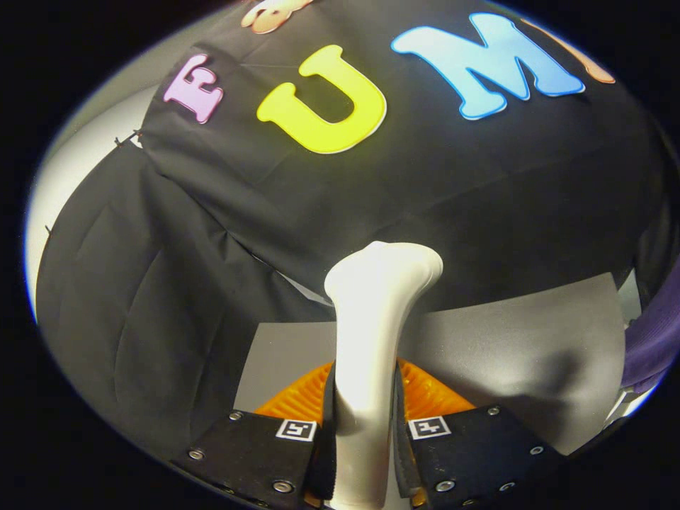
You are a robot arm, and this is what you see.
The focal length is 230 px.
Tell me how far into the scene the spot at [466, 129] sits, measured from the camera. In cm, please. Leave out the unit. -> 37.5
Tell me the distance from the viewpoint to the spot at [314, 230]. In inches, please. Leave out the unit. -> 29.6
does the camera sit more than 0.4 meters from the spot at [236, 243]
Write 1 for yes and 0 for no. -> 1
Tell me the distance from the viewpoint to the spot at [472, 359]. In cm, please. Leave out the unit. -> 13.8
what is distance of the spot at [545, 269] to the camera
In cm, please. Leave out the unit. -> 47.6
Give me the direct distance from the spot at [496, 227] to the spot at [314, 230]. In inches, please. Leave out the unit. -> 21.2
